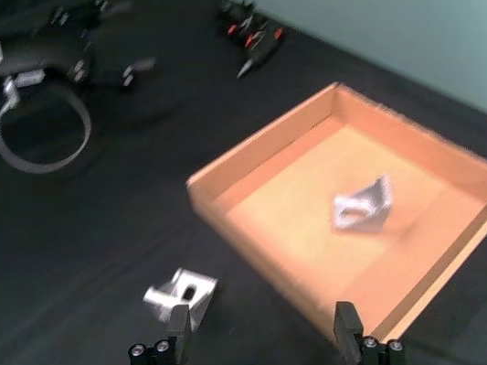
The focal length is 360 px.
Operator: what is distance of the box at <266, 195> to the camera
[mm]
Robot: 349
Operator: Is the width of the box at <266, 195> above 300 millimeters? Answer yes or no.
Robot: no
